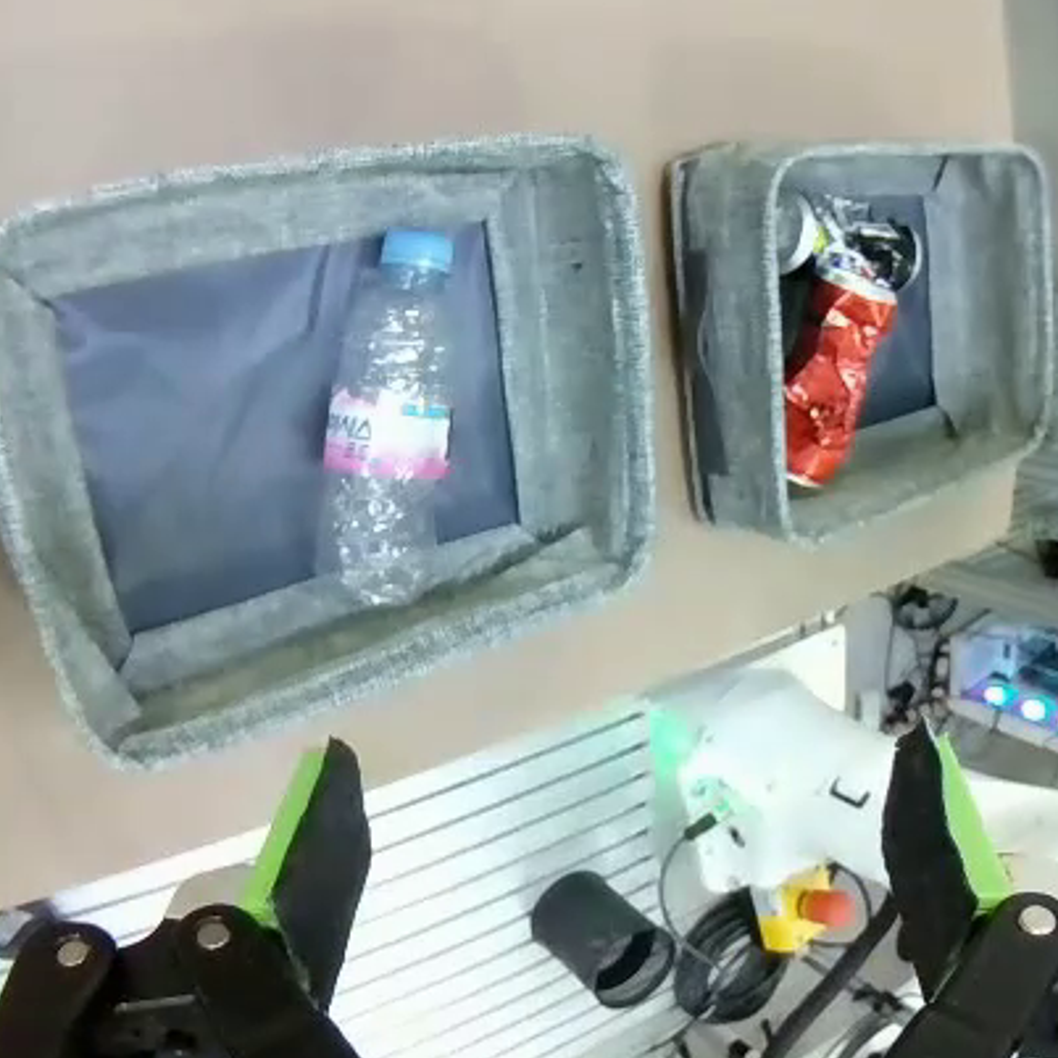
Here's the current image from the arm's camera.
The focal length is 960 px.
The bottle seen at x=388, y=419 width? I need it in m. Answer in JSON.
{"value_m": 0.047}

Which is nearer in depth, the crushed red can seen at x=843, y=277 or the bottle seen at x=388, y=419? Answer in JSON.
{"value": "bottle"}

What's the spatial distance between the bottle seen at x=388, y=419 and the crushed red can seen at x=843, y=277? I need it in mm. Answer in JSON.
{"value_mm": 224}

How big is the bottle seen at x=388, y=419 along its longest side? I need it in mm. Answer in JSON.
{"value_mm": 150}

